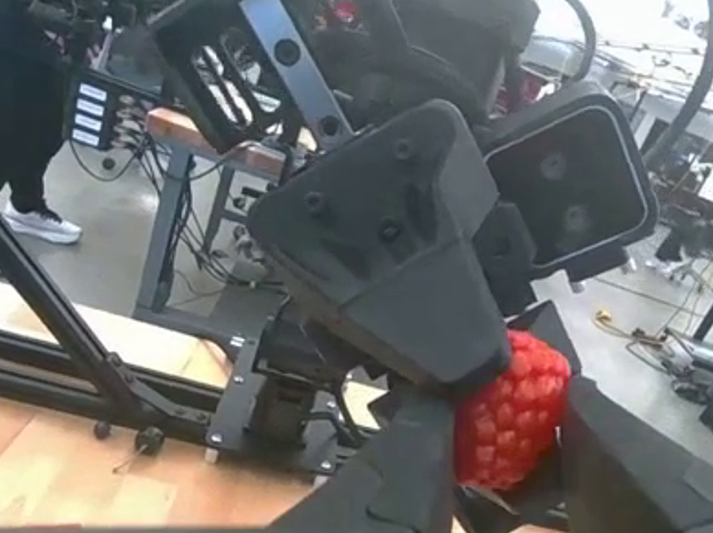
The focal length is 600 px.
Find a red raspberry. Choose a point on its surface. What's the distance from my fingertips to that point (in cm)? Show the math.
Where the fingertips would meet: pixel (495, 415), depth ≈ 10.9 cm
Red raspberry: pixel (512, 416), depth ≈ 10.6 cm
Forward = object depth - fingertip depth = 10.6 - 10.9 = -0.3 cm
Right of the fingertips ≈ 0.3 cm
Down from the fingertips ≈ 0.0 cm
Straight-line distance = sqrt(forward^2 + right^2 + down^2) = sqrt((-0.3)^2 + 0.3^2 + 0.0^2) = 0.4 cm
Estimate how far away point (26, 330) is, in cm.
59.4
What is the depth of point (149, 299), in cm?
181.8
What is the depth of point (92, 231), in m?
2.420
